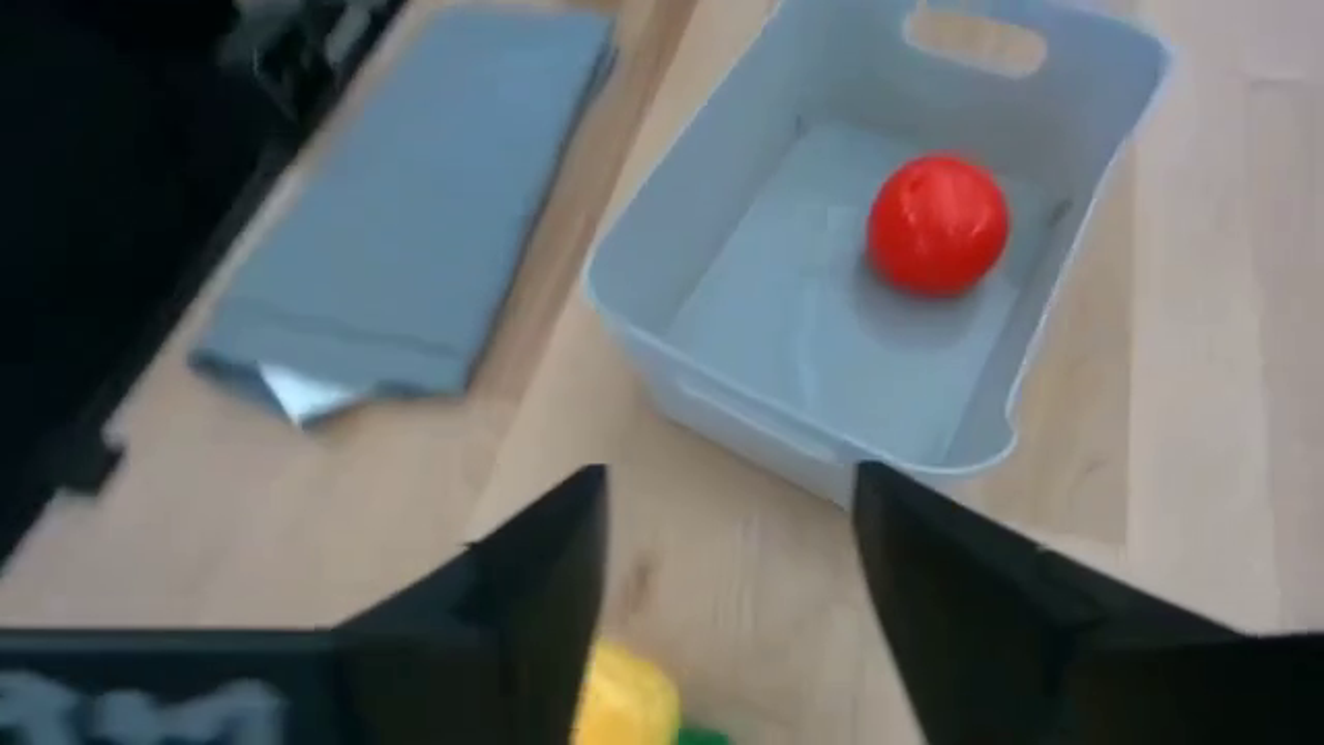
> What width must the gripper clear to close on the red ball?
4.9 centimetres.
> Give me the depth of the red ball.
24.8 centimetres.
